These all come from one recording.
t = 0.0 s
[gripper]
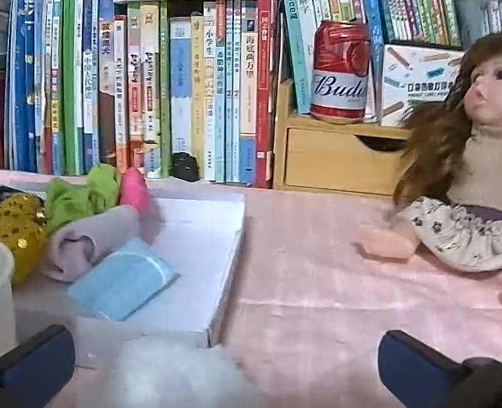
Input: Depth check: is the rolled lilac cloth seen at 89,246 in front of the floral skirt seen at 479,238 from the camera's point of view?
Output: yes
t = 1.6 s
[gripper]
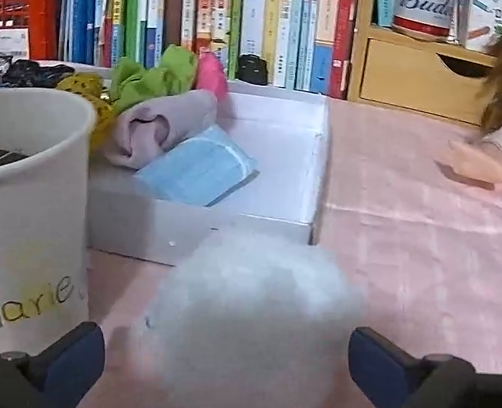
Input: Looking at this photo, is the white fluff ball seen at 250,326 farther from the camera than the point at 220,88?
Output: no
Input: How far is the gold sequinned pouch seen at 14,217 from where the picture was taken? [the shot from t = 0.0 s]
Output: 33.4 cm
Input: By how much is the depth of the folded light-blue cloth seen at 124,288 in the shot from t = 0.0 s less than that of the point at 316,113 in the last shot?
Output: 10.3 cm
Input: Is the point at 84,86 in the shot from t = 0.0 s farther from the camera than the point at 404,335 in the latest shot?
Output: yes
